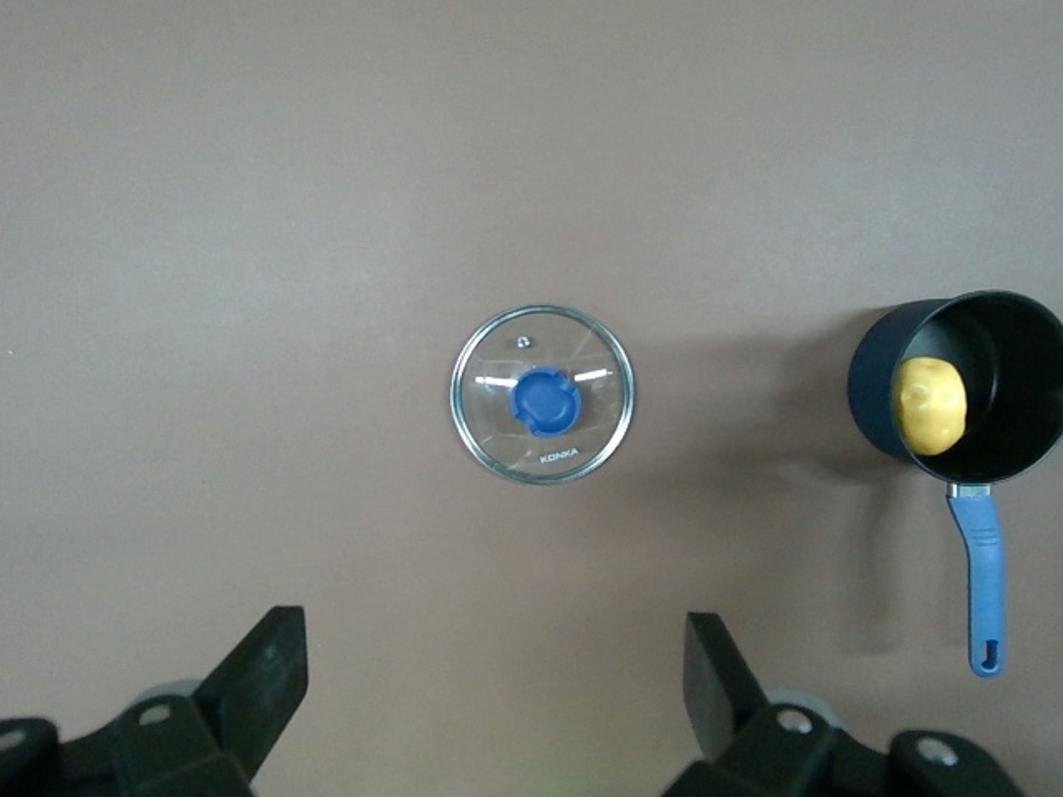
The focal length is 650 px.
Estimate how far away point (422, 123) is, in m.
0.58
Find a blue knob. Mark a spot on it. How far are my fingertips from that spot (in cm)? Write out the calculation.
Where the fingertips would meet: pixel (496, 649), depth ≈ 16.4 cm
Blue knob: pixel (543, 399), depth ≈ 56.4 cm
Ahead = object depth − fingertip depth = 56.4 − 16.4 = 40.0 cm
Right of the fingertips ≈ 1.7 cm
Down from the fingertips ≈ -6.8 cm
Total distance = √(ahead² + right² + down²) = √(40.0² + 1.7² + (-6.8)²) = 40.6 cm
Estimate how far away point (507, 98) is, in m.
0.58
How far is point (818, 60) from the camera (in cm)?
59.1
